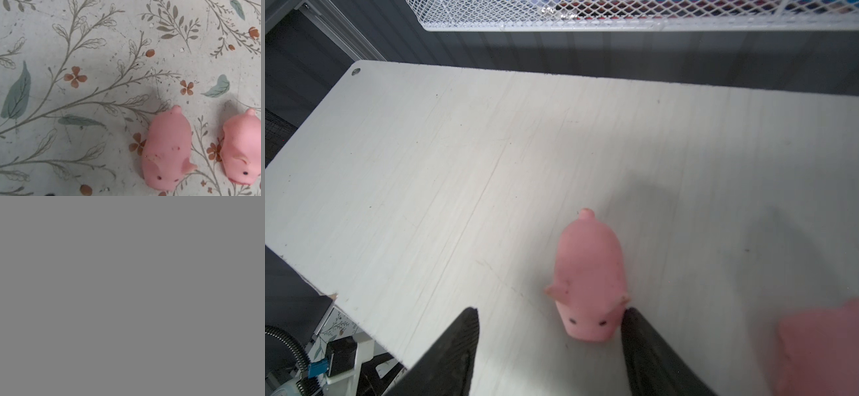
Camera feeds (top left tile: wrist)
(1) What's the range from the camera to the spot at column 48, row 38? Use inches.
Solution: 6.9 in
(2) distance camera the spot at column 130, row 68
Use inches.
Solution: 7.2 in
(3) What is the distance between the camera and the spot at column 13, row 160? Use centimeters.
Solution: 16.0 cm
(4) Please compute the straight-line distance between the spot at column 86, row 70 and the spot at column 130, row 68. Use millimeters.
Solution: 32 mm
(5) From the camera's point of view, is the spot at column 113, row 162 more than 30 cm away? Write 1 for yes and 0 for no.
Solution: 0
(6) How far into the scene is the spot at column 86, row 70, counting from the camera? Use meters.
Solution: 0.177 m
